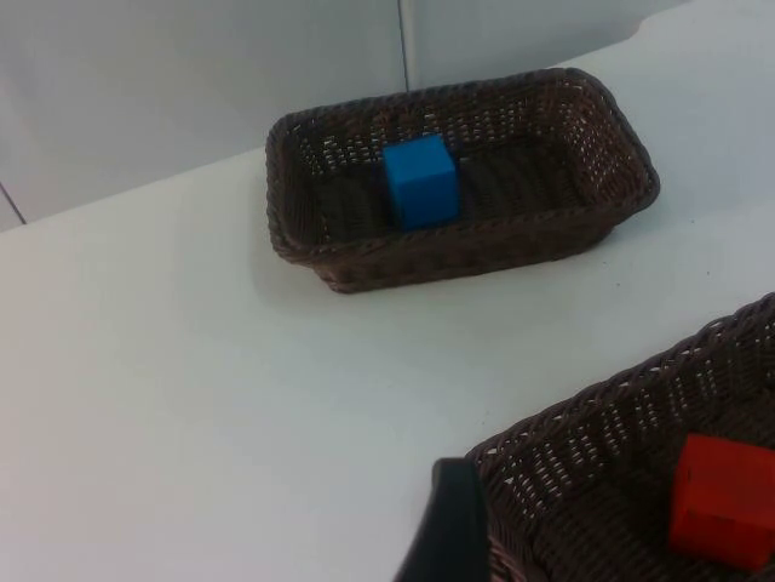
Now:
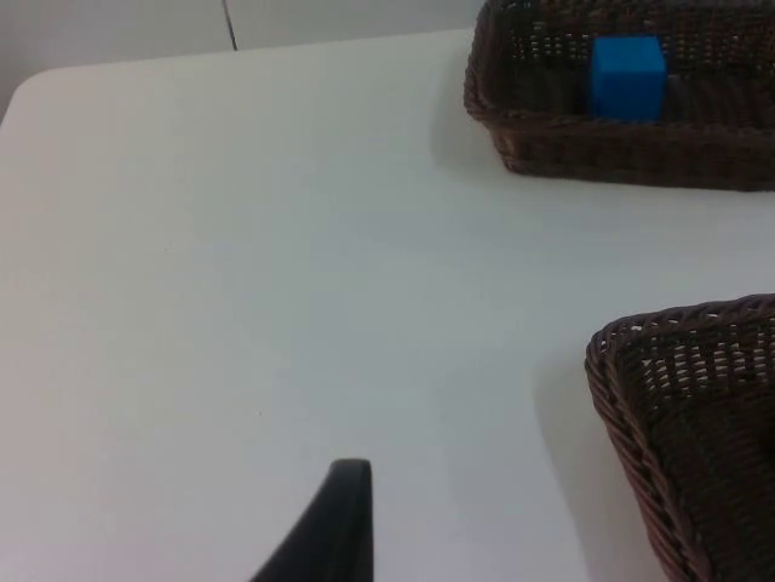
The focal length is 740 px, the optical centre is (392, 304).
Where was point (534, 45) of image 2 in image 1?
[329, 159]
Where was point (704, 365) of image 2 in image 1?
[562, 465]
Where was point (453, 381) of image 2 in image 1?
[334, 546]
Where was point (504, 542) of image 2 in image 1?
out of view
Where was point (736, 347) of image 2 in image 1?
[586, 439]
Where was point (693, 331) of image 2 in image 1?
[544, 440]
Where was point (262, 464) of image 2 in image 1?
out of view
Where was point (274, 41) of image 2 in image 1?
[64, 207]
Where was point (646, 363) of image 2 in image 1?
[509, 481]
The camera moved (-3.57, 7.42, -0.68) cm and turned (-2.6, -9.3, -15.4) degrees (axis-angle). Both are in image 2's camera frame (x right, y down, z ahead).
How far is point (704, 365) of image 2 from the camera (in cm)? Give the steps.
Same point in image 1: (562, 465)
Lens distortion: small
Without the rotation = (562, 465) rotated by (2.6, 9.3, 15.4) degrees = (643, 494)
Shift in y = 494 - 365 = 129 px
Pixels from centre = 494 - 304 = 190 px
Depth = (focal length * move down - pixels from centre * move ahead) / shift = (740 * 7.42 - 190 * (-0.68)) / 129 = (5490.8 - (-129.2)) / 129 = 5620 / 129 = 43.6 cm
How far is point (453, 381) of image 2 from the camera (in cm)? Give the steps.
Same point in image 1: (334, 546)
Lens distortion: small
Without the rotation = (334, 546) rotated by (2.6, 9.3, 15.4) degrees = (396, 501)
Shift in y = 501 - 381 = 120 px
Pixels from centre = 501 - 304 = 197 px
Depth = (focal length * move down - pixels from centre * move ahead) / shift = (740 * 7.42 - 197 * (-0.68)) / 120 = (5490.8 - (-133.96)) / 120 = 5624.76 / 120 = 46.9 cm
